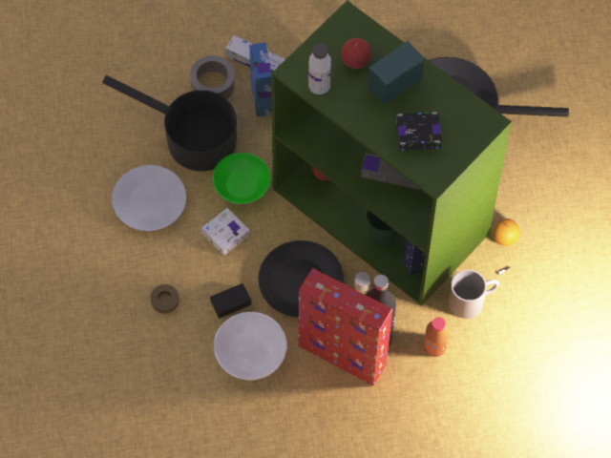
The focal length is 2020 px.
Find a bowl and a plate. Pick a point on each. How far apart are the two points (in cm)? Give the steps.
Bowl: pixel (242, 177), depth ≈ 476.9 cm
Plate: pixel (292, 272), depth ≈ 465.9 cm
Gap in the image plane ≈ 25.1 cm
Depth gap = 476.9 − 465.9 = 11.0 cm
Straight-line distance = √(gap in the image plane² + depth gap²) = √(25.1² + 11.0²) = 27.4 cm
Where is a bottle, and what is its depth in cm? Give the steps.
Pixel: (436, 337)
Opposite edges: (425, 334), (448, 338)
Size in the image = √((448 − 425)² + (338 − 334)²) = 23 px
Real size ≈ 5.3 cm
Distance from the camera = focal length × real size ÷ size in the image = 2020 × 5.3 ÷ 23 = 465.5 cm
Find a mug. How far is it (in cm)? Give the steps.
Pixel: (469, 293)
Opposite edges: (460, 317), (479, 273)
Size in the image = √((479 − 460)² + (317 − 273)²) = 48 px
Real size ≈ 11.0 cm
Distance from the camera = focal length × real size ÷ size in the image = 2020 × 11.0 ÷ 48 = 462.9 cm
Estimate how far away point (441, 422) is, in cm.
450.1
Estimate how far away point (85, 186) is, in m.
4.760
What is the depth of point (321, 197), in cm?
474.1
